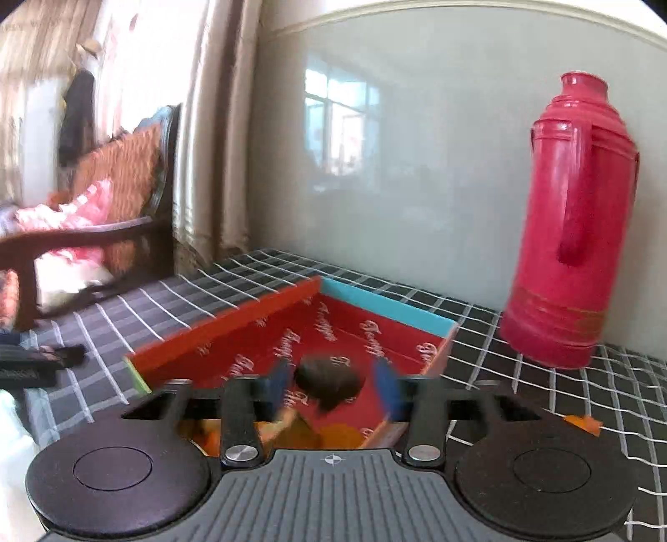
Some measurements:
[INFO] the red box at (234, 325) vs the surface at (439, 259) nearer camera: The red box at (234, 325).
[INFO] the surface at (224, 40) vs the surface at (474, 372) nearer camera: The surface at (474, 372).
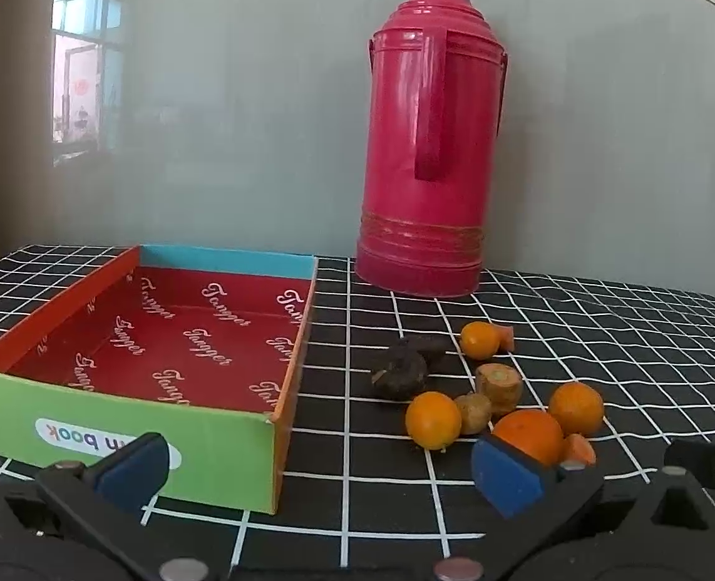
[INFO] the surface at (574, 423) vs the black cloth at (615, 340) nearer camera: The surface at (574, 423).
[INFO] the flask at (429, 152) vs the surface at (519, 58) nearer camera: The flask at (429, 152).
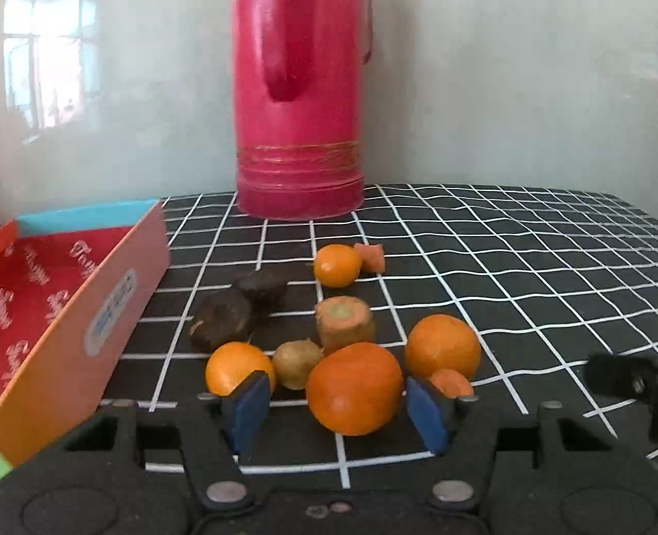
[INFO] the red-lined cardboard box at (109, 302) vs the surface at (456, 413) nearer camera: The surface at (456, 413).
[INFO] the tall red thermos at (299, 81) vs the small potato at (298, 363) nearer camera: The small potato.
